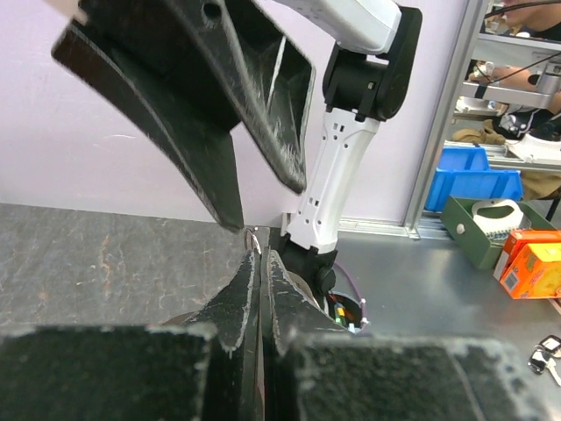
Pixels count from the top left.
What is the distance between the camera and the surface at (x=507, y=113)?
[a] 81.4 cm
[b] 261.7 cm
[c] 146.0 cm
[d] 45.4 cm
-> c
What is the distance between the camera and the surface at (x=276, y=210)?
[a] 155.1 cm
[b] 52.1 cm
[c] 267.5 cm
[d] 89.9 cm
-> d
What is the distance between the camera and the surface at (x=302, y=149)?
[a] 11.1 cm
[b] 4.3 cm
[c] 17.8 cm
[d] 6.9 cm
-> c
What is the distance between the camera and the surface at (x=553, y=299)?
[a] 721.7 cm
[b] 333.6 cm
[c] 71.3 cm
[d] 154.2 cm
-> c
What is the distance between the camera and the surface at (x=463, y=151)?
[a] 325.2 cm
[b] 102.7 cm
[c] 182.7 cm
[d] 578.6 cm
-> b
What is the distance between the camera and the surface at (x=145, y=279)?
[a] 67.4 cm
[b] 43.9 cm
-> a
